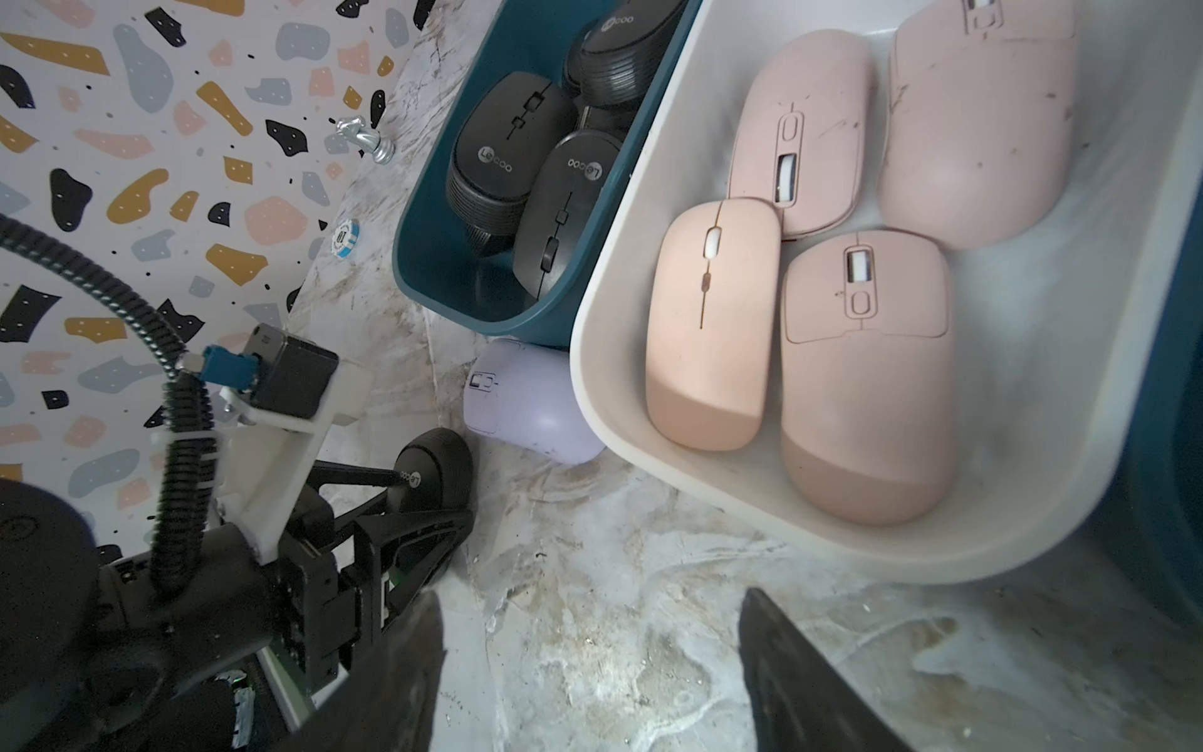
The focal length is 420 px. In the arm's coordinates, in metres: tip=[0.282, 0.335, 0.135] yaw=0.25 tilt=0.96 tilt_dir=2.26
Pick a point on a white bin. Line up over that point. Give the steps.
White bin: pixel (1062, 293)
Going straight down, the gripper lands at: (728, 586)
Error right in the picture ≈ 0.129 m
Error up in the picture ≈ 0.092 m
Picture right, in the arm's axes = (cos(yaw), sin(yaw)) = (cos(0.25), sin(0.25)) = (0.969, 0.247)
Picture up, in the arm's axes = (-sin(yaw), cos(yaw)) = (-0.247, 0.969)
Move = error right * picture right + error up * picture up = 0.129 * (0.969, 0.247) + 0.092 * (-0.247, 0.969) = (0.102, 0.121) m
New position = tip + move = (0.282, 0.335) + (0.102, 0.121) = (0.384, 0.456) m
Length of the move = sqrt(0.102^2 + 0.121^2) = 0.158 m
Lined up before moving (within 0.02 m)? 0.158 >= 0.02, so no
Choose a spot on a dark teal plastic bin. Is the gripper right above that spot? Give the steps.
Dark teal plastic bin: pixel (470, 288)
Going straight down, the gripper lands at: (728, 586)
Error right in the picture ≈ -0.166 m
Error up in the picture ≈ 0.184 m
Picture right, in the arm's axes = (cos(yaw), sin(yaw)) = (cos(0.25), sin(0.25)) = (0.969, 0.247)
Picture up, in the arm's axes = (-sin(yaw), cos(yaw)) = (-0.247, 0.969)
Move = error right * picture right + error up * picture up = -0.166 * (0.969, 0.247) + 0.184 * (-0.247, 0.969) = (-0.206, 0.137) m
New position = tip + move = (0.282, 0.335) + (-0.206, 0.137) = (0.076, 0.472) m
Length of the move = sqrt((-0.206)^2 + 0.137^2) = 0.247 m
Lined up (within 0.02 m)? 0.247 >= 0.02, so no
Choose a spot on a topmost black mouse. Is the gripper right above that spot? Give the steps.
Topmost black mouse: pixel (624, 48)
Going straight down, the gripper lands at: (728, 586)
Error right in the picture ≈ -0.008 m
Error up in the picture ≈ 0.240 m
Picture right, in the arm's axes = (cos(yaw), sin(yaw)) = (cos(0.25), sin(0.25)) = (0.969, 0.247)
Picture up, in the arm's axes = (-sin(yaw), cos(yaw)) = (-0.247, 0.969)
Move = error right * picture right + error up * picture up = -0.008 * (0.969, 0.247) + 0.240 * (-0.247, 0.969) = (-0.067, 0.231) m
New position = tip + move = (0.282, 0.335) + (-0.067, 0.231) = (0.215, 0.566) m
Length of the move = sqrt((-0.067)^2 + 0.231^2) = 0.241 m
Lined up (within 0.02 m)? 0.241 >= 0.02, so no
